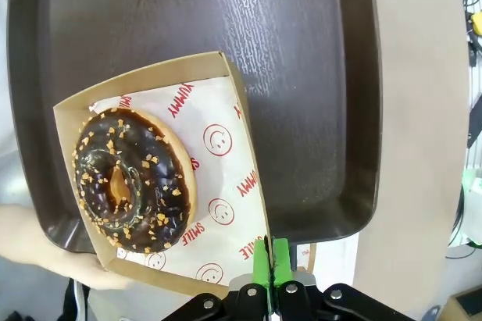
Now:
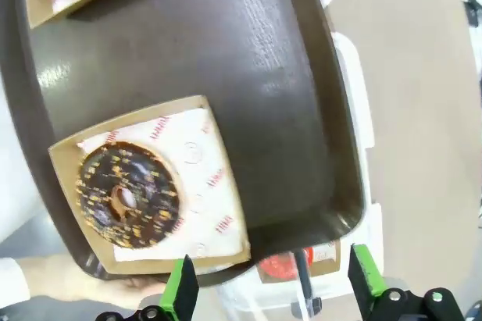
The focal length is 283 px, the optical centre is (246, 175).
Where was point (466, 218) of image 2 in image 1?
[437, 244]
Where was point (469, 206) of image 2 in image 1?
[441, 233]
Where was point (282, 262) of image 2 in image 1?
hidden
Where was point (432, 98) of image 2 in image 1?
[425, 125]
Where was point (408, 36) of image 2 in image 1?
[414, 63]
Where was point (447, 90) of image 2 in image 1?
[440, 121]
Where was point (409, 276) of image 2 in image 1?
[375, 293]
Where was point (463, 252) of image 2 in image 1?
[429, 277]
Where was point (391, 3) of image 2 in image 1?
[405, 29]
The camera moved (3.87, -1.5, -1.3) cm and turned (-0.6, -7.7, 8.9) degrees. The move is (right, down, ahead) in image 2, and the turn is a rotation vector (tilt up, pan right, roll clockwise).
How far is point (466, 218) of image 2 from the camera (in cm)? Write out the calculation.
Match in image 1: (437, 244)
Lens distortion: too large to triangulate
Depth by eye ~ 44.5 cm
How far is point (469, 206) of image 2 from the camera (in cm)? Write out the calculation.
Match in image 1: (441, 233)
Lens distortion: too large to triangulate
Depth by eye ~ 43.7 cm
